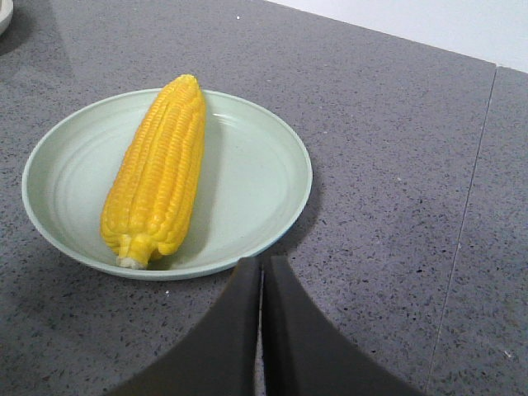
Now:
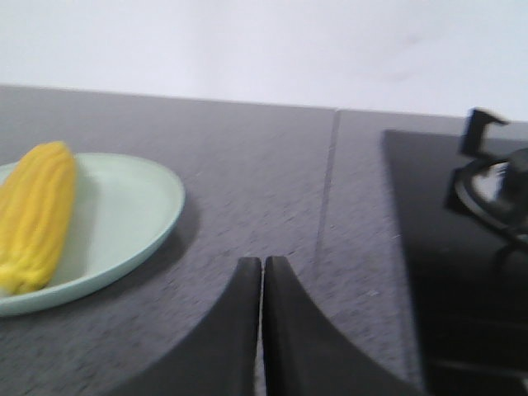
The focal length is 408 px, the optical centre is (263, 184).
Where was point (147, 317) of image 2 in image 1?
hidden
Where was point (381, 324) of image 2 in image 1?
out of view
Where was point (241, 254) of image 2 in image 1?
[365, 259]
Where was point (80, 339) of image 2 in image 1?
hidden
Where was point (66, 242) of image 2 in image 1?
[195, 205]
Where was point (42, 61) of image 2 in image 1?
out of view
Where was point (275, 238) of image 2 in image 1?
[404, 245]
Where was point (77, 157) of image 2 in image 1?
[205, 95]
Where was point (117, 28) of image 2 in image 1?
out of view
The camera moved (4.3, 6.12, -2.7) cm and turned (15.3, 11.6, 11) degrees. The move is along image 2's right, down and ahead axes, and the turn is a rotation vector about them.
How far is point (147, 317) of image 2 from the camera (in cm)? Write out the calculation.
Same point in image 1: hidden, so can't triangulate
Depth by eye ≈ 22.9 cm
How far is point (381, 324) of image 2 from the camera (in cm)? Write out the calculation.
Same point in image 1: out of view, so can't triangulate
Depth by eye ≈ 22.3 cm
